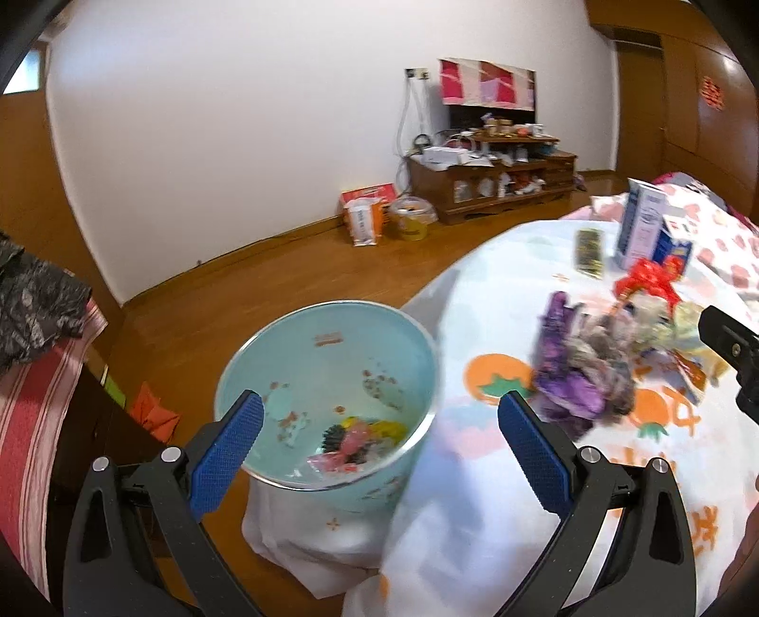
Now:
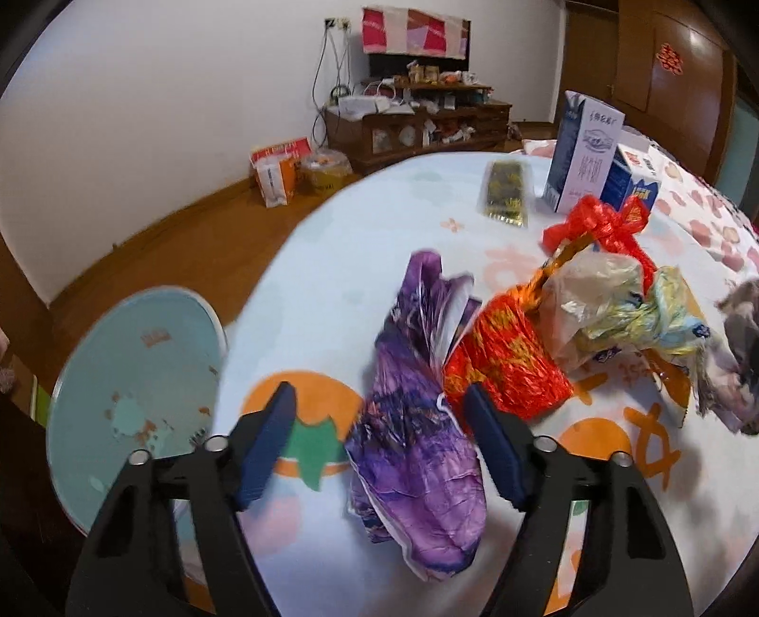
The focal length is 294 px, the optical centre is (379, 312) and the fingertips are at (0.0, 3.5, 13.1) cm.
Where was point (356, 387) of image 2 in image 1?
[527, 362]
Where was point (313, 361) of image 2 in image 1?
[503, 348]
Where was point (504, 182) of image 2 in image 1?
[588, 247]
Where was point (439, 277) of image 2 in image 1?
[565, 306]
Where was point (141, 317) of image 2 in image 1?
[321, 320]
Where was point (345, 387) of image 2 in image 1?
[522, 362]
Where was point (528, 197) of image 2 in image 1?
[604, 257]
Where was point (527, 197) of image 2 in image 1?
[603, 257]
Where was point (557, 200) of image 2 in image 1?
[622, 259]
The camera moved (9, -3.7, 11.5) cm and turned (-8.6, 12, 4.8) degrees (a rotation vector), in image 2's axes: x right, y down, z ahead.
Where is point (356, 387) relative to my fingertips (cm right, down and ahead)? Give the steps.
In image 1: (527, 362)
Lens distortion: too large to triangulate
Estimated depth ~ 13.6 cm
Right of the camera = (x - centre x) * depth / focal length = (356 - 379) * 13.6 / 294 = -1.1 cm
Down from the camera = (y - centre y) * depth / focal length = (387 - 312) * 13.6 / 294 = 3.5 cm
From the fingertips = (right, down, depth) - fingertips = (-1.1, 3.5, 13.6) - (0.0, 3.5, 13.1) = (-1.1, 0.0, 0.5) cm
Is that point where the fingertips would close? maybe
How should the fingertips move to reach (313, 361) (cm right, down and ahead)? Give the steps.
In image 1: (503, 348)
Lens distortion: too large to triangulate
Estimated depth ~ 14.6 cm
Right of the camera = (x - centre x) * depth / focal length = (313 - 379) * 14.6 / 294 = -3.3 cm
Down from the camera = (y - centre y) * depth / focal length = (361 - 312) * 14.6 / 294 = 2.4 cm
From the fingertips = (right, down, depth) - fingertips = (-3.3, 2.4, 14.6) - (0.0, 3.5, 13.1) = (-3.3, -1.1, 1.5) cm
Is that point where the fingertips would close? no
